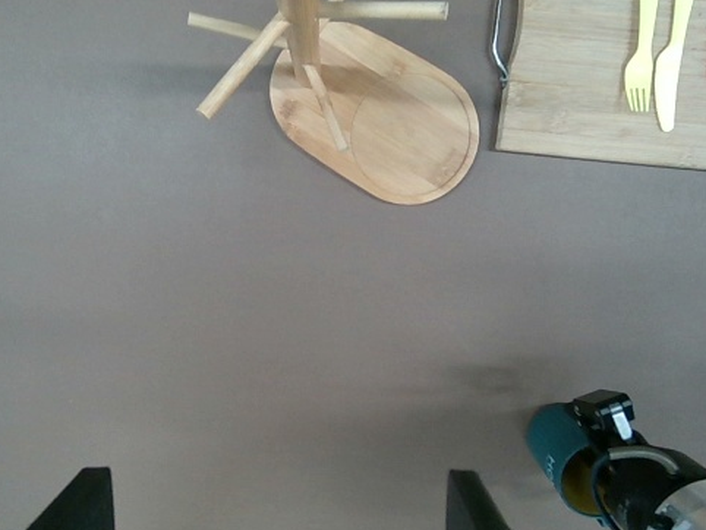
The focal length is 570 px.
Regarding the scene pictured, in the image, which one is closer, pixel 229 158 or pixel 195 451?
pixel 229 158

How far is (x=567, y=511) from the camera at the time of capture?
65.1cm

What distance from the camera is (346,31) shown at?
21.97 inches

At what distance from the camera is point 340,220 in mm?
594

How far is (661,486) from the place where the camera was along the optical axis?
0.40m

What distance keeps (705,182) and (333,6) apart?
46.3 centimetres

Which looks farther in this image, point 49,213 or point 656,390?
point 656,390

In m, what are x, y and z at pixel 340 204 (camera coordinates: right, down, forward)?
(-0.014, -0.062, 0.592)

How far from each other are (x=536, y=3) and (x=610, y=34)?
7.7 centimetres

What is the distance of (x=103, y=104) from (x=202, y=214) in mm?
149

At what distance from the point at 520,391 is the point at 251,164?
1.242 feet

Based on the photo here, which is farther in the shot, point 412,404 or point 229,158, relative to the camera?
point 412,404

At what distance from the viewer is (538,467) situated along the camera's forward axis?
64.2 centimetres

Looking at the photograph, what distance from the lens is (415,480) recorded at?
2.090 feet

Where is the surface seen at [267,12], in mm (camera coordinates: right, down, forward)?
(-85, -249, 564)

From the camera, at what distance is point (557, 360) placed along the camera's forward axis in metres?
0.63

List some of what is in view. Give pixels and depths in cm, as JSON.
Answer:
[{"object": "cup", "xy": [560, 447], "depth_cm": 55.4}]

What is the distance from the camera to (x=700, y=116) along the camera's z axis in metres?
0.58
